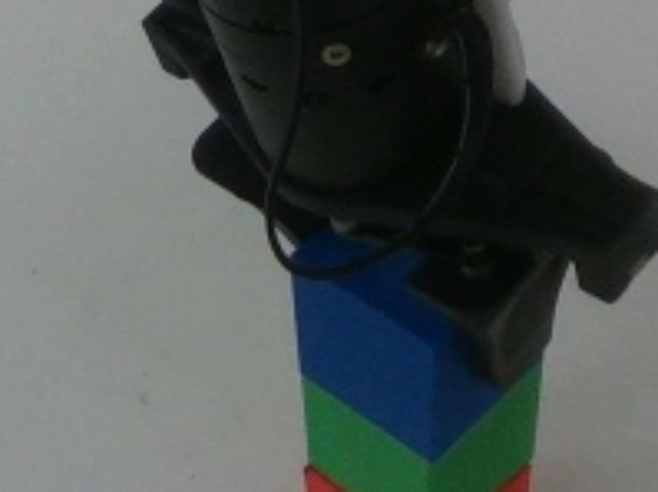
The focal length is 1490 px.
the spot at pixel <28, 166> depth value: 64 centimetres
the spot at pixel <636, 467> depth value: 53 centimetres
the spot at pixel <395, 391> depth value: 40 centimetres
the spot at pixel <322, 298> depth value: 40 centimetres
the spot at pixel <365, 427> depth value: 43 centimetres
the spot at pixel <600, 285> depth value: 32 centimetres
